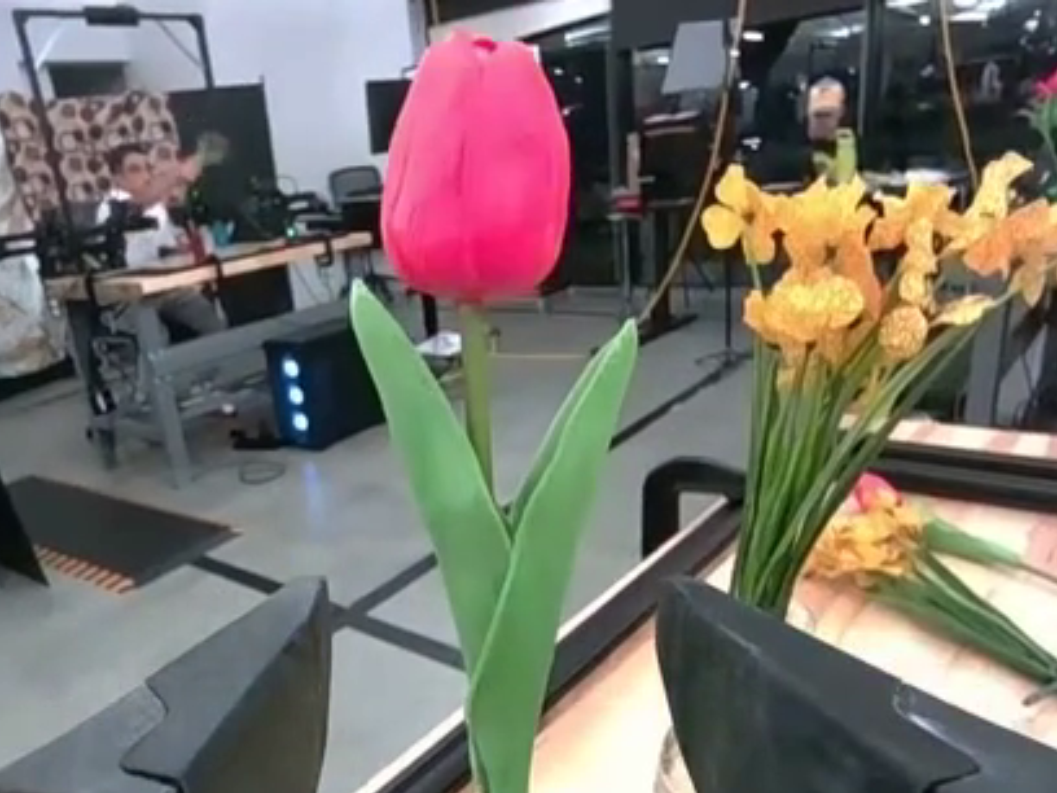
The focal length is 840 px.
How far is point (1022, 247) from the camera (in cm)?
26.7
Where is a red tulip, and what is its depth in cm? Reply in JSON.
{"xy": [475, 206], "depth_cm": 14.9}
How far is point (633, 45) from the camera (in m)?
4.757
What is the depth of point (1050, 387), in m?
2.450
